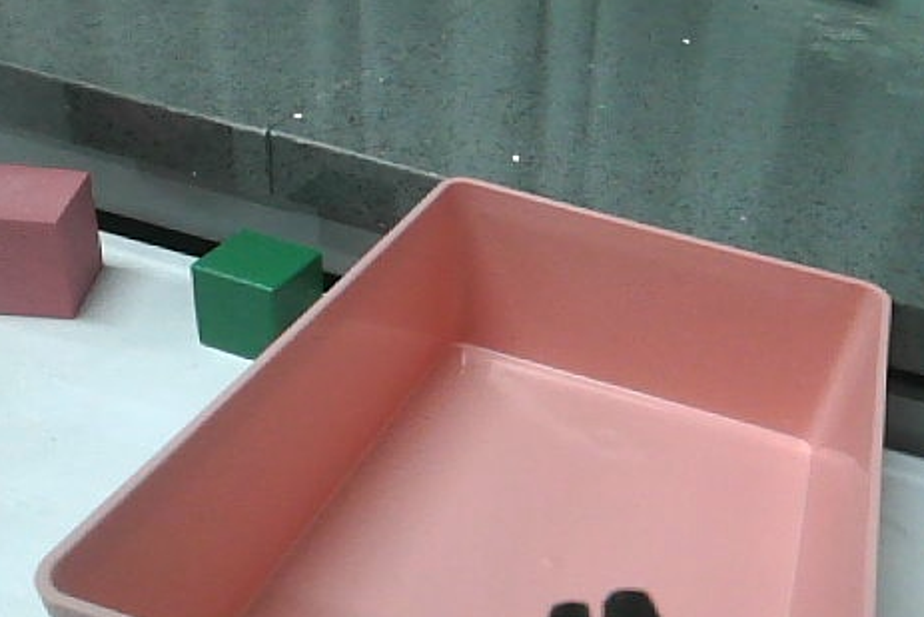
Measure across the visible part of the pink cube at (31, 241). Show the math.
Physical size ~ 8.1 cm
Opposite edges: (31, 166), (31, 314)
Apparent size = 314 - 166 = 148 px
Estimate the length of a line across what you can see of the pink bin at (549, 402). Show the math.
Physical size ~ 25.3 cm
Opposite edges: (106, 503), (875, 540)
Apparent size = sqrt((875 - 106)**2 + (540 - 503)**2) = 770 px
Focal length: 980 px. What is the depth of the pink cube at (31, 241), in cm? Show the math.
Depth = focal length * physical size / apparent size = 980 * 8.1 / 148 = 53.6 cm
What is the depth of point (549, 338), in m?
0.553
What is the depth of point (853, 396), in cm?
46.9
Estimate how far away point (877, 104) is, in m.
0.765
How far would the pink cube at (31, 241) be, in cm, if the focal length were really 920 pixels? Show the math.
Depth = focal length * physical size / apparent size = 920 * 8.1 / 148 = 50.4 cm
